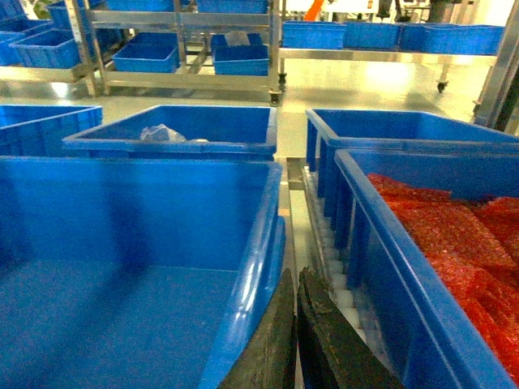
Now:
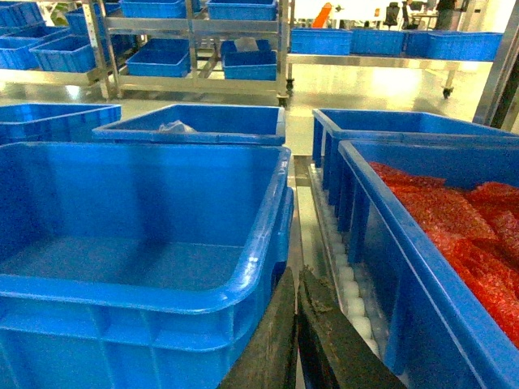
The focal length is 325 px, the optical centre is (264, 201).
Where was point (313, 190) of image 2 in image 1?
[307, 195]
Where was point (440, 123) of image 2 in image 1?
[443, 126]
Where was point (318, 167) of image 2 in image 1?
[312, 170]
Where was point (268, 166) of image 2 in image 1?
[257, 184]
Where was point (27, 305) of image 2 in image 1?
out of view
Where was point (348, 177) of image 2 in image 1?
[345, 189]
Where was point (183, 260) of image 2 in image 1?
[164, 288]
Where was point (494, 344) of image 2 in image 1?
out of view
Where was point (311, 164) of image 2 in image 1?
[305, 166]
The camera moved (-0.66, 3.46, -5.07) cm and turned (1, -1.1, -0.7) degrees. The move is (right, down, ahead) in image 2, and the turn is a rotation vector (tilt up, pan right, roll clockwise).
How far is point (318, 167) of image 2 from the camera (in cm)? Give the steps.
Match in image 1: (312, 170)
Lens distortion: small
With the camera's turn undone = (312, 170) rotated by (-1, 1.1, 0.7) degrees = (319, 176)
Parallax in y = 176 - 167 = 9 px, too small to triangulate
Estimated depth ≈ 93.6 cm
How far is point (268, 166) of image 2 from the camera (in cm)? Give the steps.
Match in image 1: (257, 184)
Lens distortion: small
With the camera's turn undone = (257, 184) rotated by (-1, 1.1, 0.7) degrees = (263, 190)
Parallax in y = 190 - 166 = 24 px
Pixels from centre = 190 - 201 = -11 px
Depth = (focal length * move down - pixels from centre * move ahead) / parallax = (325 * 3.46 - (-11) * (-5.07)) / 24 = (1124.5 - 55.77) / 24 = 1068.73 / 24 = 44.5 cm
